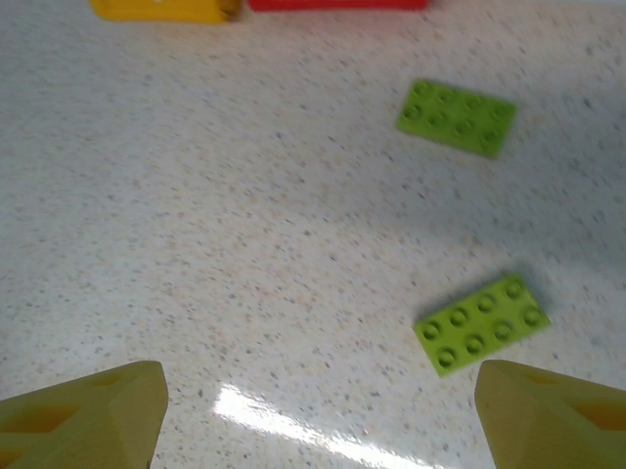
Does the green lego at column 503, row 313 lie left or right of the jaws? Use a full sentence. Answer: Relative to the gripper, the green lego at column 503, row 313 is on the right.
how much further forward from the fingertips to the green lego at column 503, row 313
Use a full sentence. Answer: The remaining forward travel before the fingers are even with the green lego at column 503, row 313 is 9.4 cm.
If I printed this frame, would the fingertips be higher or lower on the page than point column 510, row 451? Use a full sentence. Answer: The fingertips are higher in the frame.
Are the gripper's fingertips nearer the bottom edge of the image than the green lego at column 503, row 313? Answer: Yes.
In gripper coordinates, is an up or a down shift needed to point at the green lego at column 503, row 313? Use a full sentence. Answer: In the end effector's frame, the vertical direction toward the green lego at column 503, row 313 is down.
